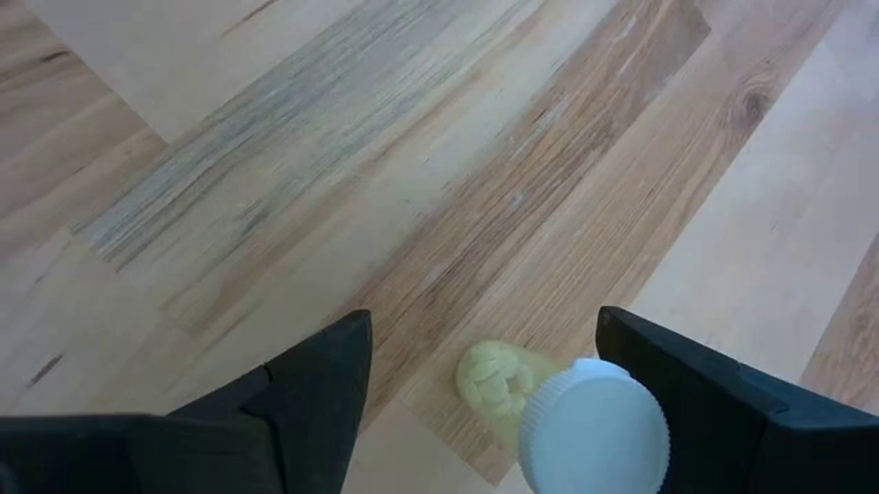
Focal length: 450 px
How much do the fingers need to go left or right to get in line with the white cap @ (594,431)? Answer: Should be 1.3cm to the right.
